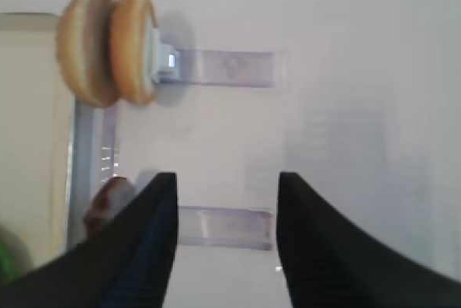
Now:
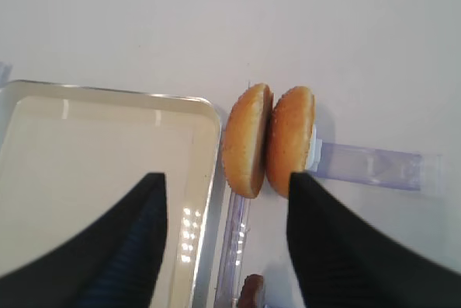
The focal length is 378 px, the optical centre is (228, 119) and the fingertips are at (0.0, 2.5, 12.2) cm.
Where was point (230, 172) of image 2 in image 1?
[69, 82]
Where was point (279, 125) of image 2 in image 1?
[112, 31]
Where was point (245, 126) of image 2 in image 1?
[69, 32]
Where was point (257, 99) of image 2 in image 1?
[80, 3]
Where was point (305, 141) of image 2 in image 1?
[136, 44]
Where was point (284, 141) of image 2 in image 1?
[117, 46]
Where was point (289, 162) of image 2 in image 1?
[125, 67]
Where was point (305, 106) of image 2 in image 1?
[134, 9]
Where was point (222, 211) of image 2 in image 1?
[94, 129]
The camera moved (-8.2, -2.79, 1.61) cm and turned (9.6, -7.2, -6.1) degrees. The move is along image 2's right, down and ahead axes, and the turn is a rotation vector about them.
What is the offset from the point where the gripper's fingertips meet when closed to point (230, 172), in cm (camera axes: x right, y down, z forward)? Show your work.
Match in image 1: (69, 82)
Lens distortion: small
With the camera's turn undone = (69, 82) rotated by (-9.6, 7.2, 6.1) degrees = (124, 132)
Shift in x = 124 - 230 = -106 px
Pixels from centre = 124 - 228 = -104 px
Depth = (focal length * move right - pixels from centre * move ahead) / shift = (378 * (-8.2) - (-104) * 1.61) / (-106) = (-3099.6 - (-167.44)) / (-106) = -2932.16 / (-106) = 27.7 cm
Right of the camera = (x - centre x) * depth / focal length = (230 - 228) * 27.7 / 378 = 0.1 cm
Down from the camera = (y - centre y) * depth / focal length = (172 - 119) * 27.7 / 378 = 3.9 cm
Offset = (right, down, depth) - fingertips = (0.1, 3.9, 27.7) - (0.0, 2.5, 12.2) = (0.1, 1.4, 15.5) cm
Between the fingers? no
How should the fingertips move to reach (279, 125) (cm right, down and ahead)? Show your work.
Match in image 1: (112, 31)
Lens distortion: small
With the camera's turn undone = (112, 31) rotated by (-9.6, 7.2, 6.1) degrees = (171, 89)
Shift in x = 171 - 279 = -108 px
Pixels from centre = 171 - 228 = -57 px
Depth = (focal length * move right - pixels from centre * move ahead) / shift = (378 * (-8.2) - (-57) * 1.61) / (-108) = (-3099.6 - (-91.77)) / (-108) = -3007.83 / (-108) = 27.9 cm
Right of the camera = (x - centre x) * depth / focal length = (279 - 228) * 27.9 / 378 = 3.8 cm
Down from the camera = (y - centre y) * depth / focal length = (125 - 119) * 27.9 / 378 = 0.4 cm
Offset = (right, down, depth) - fingertips = (3.8, 0.4, 27.9) - (0.0, 2.5, 12.2) = (3.8, -2.1, 15.7) cm
Between the fingers? no
